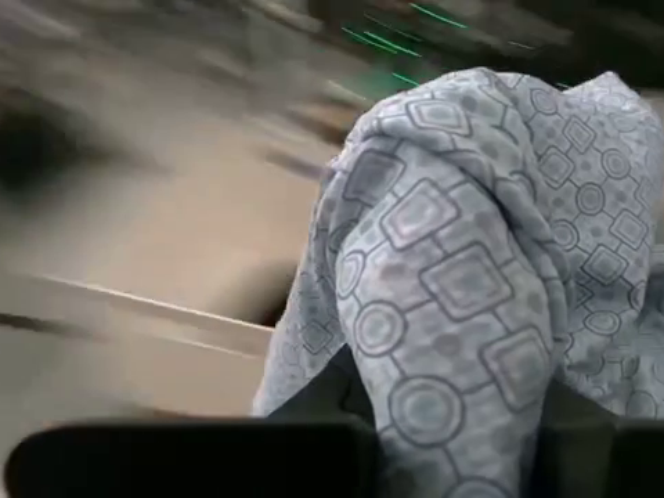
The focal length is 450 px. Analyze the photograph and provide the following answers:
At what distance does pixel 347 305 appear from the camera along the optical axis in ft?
0.247

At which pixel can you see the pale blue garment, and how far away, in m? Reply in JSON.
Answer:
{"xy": [451, 374], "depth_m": 0.063}

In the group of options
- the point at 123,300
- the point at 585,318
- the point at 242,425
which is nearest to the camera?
the point at 242,425

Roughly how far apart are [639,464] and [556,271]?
0.049m

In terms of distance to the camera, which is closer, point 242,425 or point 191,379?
point 242,425

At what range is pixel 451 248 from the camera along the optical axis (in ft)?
0.235

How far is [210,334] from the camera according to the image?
1.452 feet

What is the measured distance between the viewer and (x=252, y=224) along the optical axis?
81.0 cm

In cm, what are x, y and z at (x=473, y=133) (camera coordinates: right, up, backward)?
(2.6, 2.1, -8.0)

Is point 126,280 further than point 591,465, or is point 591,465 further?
point 126,280

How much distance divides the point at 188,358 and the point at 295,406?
447mm

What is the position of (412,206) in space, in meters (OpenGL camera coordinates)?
(0.014, 0.007, -0.076)

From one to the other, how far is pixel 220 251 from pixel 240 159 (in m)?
0.155

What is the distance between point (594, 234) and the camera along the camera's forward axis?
12.0cm

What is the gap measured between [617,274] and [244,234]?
741 millimetres

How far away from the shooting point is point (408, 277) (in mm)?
71

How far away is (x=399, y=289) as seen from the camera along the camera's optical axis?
0.230ft

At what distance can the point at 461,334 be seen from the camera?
0.066 meters
